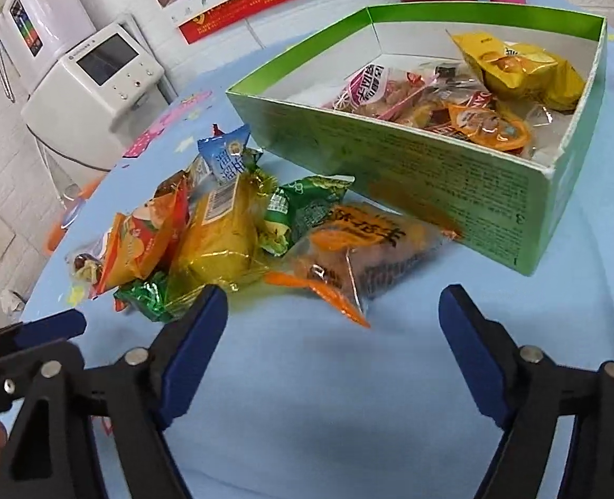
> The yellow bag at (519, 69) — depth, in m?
0.141 metres
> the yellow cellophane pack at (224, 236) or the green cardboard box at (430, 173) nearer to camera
the green cardboard box
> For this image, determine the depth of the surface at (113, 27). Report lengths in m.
0.588 metres
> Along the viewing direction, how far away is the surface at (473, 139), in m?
0.143 metres
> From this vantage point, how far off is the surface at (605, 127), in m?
0.149 metres
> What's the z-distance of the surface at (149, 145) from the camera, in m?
0.517 metres
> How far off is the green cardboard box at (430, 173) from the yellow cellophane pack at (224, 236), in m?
0.117 metres
